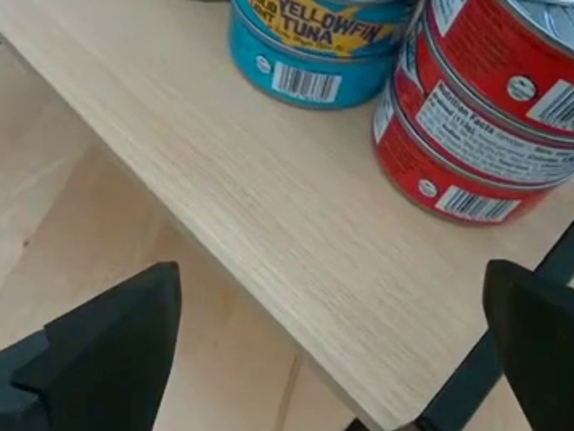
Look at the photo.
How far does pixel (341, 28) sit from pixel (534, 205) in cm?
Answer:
roughly 10.6 centimeters
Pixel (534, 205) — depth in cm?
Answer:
roughly 21.3 centimeters
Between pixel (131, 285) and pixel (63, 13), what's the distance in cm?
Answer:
roughly 21.0 centimeters
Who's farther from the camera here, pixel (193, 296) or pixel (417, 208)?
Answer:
pixel (193, 296)
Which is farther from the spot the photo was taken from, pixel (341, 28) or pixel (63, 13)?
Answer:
pixel (63, 13)
